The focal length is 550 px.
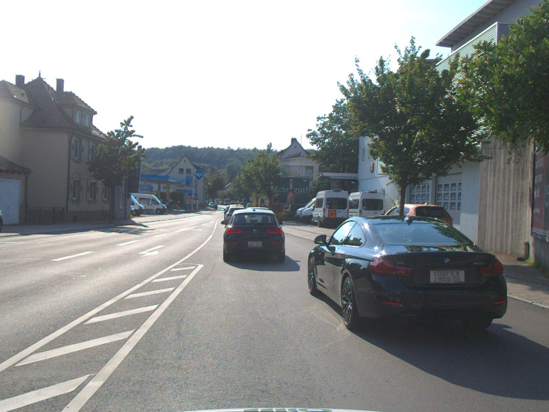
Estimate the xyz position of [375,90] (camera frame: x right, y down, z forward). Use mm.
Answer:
(3323, -3625, 18324)

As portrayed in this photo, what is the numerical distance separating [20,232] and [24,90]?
64.8 ft

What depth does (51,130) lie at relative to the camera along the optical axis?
39288mm

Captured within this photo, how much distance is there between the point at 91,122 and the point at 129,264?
3468cm

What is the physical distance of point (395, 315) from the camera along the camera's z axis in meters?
5.97

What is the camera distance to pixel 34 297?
8976mm

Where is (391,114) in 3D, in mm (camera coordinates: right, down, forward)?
(3732, -2784, 17819)

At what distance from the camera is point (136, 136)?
42627 millimetres

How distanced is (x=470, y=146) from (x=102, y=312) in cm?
1363

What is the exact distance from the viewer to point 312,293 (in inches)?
391

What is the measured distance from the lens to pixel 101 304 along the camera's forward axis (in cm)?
858

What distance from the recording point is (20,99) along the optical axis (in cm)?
3892

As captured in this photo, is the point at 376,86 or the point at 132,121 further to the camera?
the point at 132,121

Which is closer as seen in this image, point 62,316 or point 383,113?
point 62,316

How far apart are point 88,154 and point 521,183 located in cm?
3340

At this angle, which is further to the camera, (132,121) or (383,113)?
(132,121)

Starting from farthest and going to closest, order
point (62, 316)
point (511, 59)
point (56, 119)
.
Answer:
point (56, 119) → point (511, 59) → point (62, 316)

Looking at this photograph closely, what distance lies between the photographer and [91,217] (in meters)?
44.0

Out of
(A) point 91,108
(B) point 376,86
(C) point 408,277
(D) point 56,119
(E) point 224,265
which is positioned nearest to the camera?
(C) point 408,277

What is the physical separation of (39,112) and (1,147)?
14.9 feet

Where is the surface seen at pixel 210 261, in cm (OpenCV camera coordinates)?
(-183, 151, 1570)

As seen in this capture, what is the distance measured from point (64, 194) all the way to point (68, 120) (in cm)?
587

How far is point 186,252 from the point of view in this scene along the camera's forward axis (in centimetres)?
1852
